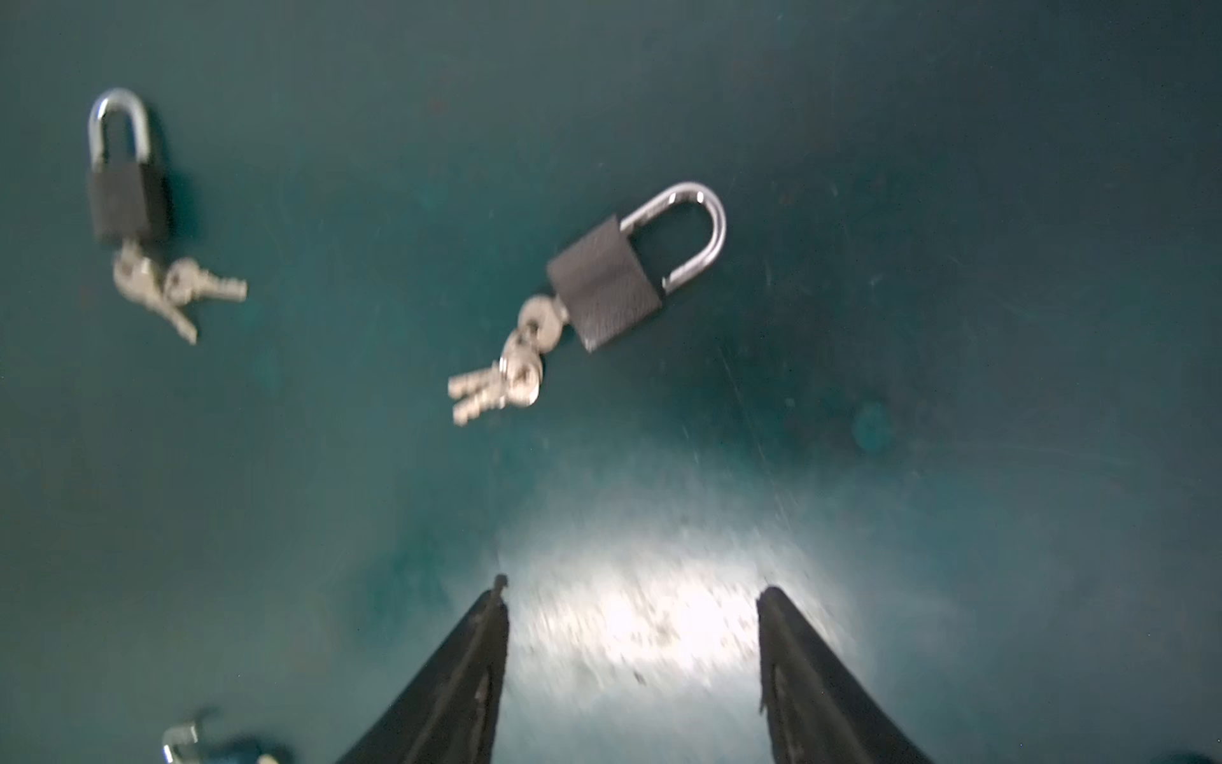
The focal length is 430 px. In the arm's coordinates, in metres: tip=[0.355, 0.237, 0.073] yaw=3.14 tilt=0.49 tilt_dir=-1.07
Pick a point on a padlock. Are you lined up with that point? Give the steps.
Padlock: at (608, 295)
Going straight down, the gripper lands at: (671, 513)
Offset right in the picture ~ -0.018 m
Offset up in the picture ~ 0.071 m
Picture right, in the arm's axes = (cos(yaw), sin(yaw)) = (cos(3.14), sin(3.14)) = (-1.000, 0.002)
Picture up, in the arm's axes = (-sin(yaw), cos(yaw)) = (-0.002, -1.000)
Move = offset right * picture right + offset up * picture up = -0.018 * (-1.000, 0.002) + 0.071 * (-0.002, -1.000) = (0.018, -0.071) m
Goal = tip + move = (0.355, 0.237) + (0.018, -0.071) = (0.373, 0.166) m
Distance to move = sqrt(0.018**2 + (-0.071)**2) = 0.073 m
Lined up (within 0.02 m)? 0.073 >= 0.02, so no
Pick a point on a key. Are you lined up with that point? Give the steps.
Key: at (188, 282)
Going straight down, the gripper lands at: (671, 513)
Offset right in the picture ~ -0.208 m
Offset up in the picture ~ 0.083 m
Picture right, in the arm's axes = (cos(yaw), sin(yaw)) = (cos(3.14), sin(3.14)) = (-1.000, 0.002)
Picture up, in the arm's axes = (-sin(yaw), cos(yaw)) = (-0.002, -1.000)
Move = offset right * picture right + offset up * picture up = -0.208 * (-1.000, 0.002) + 0.083 * (-0.002, -1.000) = (0.208, -0.083) m
Goal = tip + move = (0.355, 0.237) + (0.208, -0.083) = (0.563, 0.154) m
Distance to move = sqrt(0.208**2 + (-0.083)**2) = 0.224 m
Lined up (within 0.02 m)? 0.224 >= 0.02, so no
